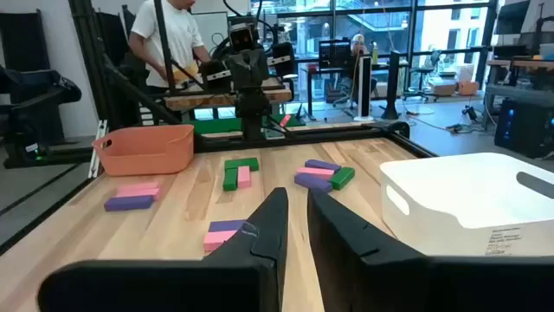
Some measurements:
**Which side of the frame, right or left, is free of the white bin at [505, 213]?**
left

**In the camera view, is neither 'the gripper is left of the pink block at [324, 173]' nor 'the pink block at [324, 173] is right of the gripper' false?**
yes

